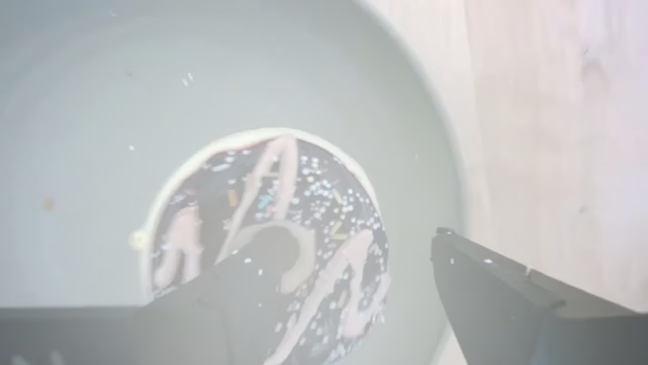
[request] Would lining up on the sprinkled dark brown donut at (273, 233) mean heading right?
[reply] no
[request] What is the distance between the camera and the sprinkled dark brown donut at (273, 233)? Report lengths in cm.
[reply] It's about 10 centimetres away.
